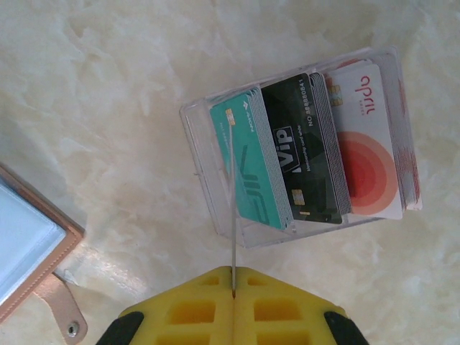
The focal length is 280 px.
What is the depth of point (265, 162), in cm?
16.8
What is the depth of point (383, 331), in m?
0.263
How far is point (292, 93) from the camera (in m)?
0.166
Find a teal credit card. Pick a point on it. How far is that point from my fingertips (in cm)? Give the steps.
Where the fingertips would meet: at (232, 282), depth ~ 9.3 cm
Teal credit card: at (257, 205), depth ~ 19.2 cm
Ahead = object depth - fingertip depth = 19.2 - 9.3 = 9.9 cm
Right of the fingertips ~ 1.8 cm
Down from the fingertips ~ -1.5 cm
Straight-line distance = sqrt(ahead**2 + right**2 + down**2) = sqrt(9.9**2 + 1.8**2 + (-1.5)**2) = 10.2 cm
